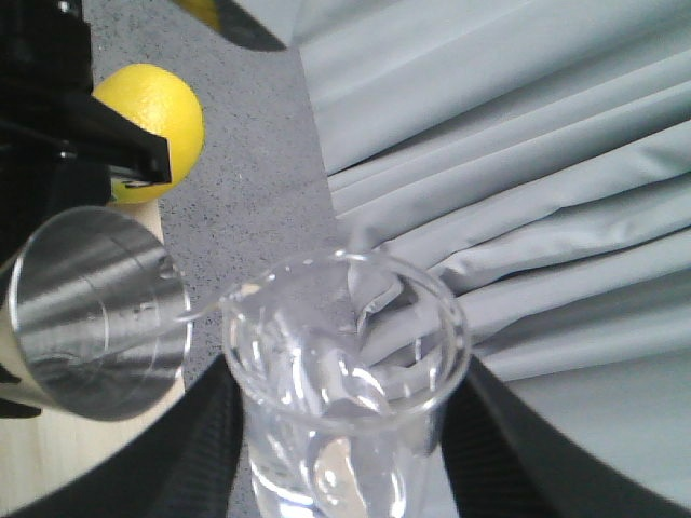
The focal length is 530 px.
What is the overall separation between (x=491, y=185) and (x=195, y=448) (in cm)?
54.9

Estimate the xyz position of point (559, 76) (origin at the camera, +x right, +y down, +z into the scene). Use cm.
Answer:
(23.5, -19.1, 59.5)

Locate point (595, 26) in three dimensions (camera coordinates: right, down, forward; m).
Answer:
(0.259, -0.233, 0.561)

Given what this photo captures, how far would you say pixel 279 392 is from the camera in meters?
0.13

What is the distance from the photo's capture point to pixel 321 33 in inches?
28.54

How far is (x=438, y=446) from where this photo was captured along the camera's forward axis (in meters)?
0.12

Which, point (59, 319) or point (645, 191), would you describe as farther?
point (645, 191)

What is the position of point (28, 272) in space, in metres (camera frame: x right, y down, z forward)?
(-0.063, 0.005, 0.105)

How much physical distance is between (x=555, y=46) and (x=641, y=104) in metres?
0.12

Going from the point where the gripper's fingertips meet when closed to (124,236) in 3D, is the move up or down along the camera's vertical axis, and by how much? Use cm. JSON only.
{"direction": "up", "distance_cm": 3.4}

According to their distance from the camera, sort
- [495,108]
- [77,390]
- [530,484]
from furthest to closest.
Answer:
[495,108] > [77,390] > [530,484]

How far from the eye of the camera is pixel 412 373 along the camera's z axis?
0.384 ft

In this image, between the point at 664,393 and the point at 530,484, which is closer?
the point at 530,484

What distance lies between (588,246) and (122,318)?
0.48m

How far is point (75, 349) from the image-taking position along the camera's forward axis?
0.12 metres

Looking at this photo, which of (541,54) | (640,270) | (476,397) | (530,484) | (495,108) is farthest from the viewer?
(495,108)

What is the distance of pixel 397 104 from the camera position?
0.65 metres

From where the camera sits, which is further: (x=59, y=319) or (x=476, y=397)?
(x=59, y=319)

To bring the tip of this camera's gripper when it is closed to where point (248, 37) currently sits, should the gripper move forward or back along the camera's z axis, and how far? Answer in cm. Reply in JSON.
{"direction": "forward", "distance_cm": 2.0}

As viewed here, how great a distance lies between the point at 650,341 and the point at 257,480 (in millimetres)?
479

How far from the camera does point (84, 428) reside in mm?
263

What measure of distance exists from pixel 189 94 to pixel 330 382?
0.23 m

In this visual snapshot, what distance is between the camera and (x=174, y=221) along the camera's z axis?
0.39 metres

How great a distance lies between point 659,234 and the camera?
1.647 feet

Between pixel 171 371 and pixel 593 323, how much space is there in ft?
1.65

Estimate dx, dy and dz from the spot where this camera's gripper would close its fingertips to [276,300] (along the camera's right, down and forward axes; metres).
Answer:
(-0.018, -0.019, 0.006)

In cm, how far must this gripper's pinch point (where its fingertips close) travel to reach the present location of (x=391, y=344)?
1.8
